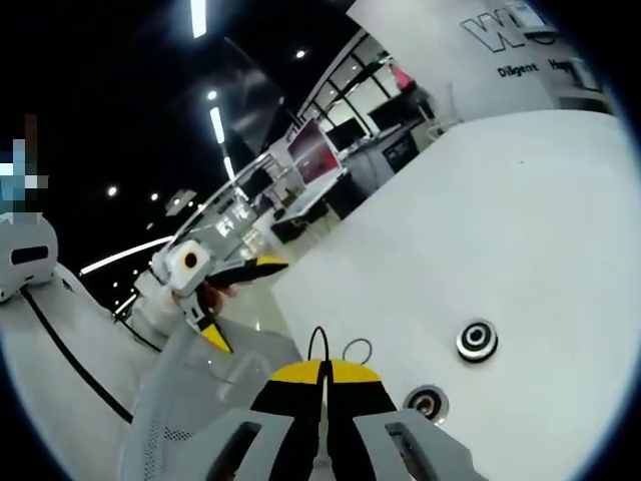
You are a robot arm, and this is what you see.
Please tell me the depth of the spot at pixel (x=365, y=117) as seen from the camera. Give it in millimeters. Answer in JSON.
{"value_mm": 3461}
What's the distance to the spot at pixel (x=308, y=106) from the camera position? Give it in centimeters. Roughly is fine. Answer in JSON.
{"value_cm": 416}
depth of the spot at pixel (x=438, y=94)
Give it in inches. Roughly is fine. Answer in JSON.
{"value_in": 56}
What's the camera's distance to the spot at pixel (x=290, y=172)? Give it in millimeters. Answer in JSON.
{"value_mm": 4537}
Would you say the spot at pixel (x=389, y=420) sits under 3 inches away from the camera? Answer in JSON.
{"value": true}
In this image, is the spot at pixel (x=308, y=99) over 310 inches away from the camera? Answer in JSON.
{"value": false}
